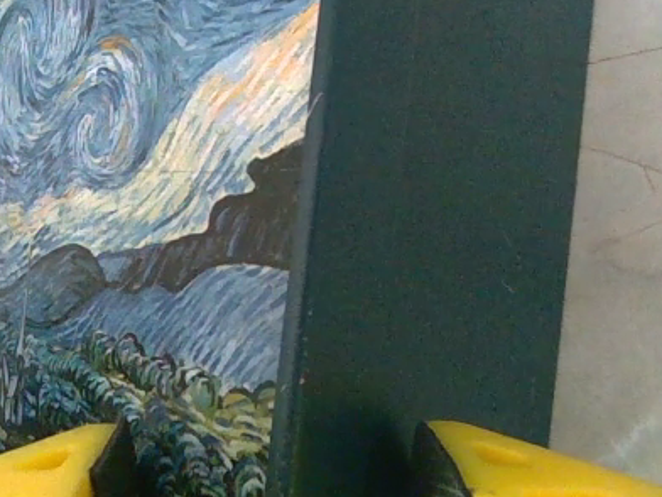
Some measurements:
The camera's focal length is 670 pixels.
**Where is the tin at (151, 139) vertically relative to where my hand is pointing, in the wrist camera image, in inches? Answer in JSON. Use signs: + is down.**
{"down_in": -1.4}

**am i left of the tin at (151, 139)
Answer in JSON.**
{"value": false}

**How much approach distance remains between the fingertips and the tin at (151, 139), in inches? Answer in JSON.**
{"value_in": 1.1}

